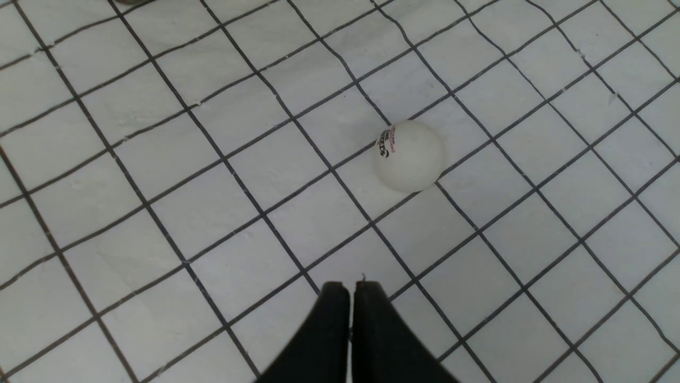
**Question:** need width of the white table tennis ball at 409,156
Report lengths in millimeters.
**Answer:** Approximately 38 millimeters

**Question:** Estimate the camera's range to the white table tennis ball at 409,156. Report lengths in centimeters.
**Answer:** Approximately 25.0 centimeters

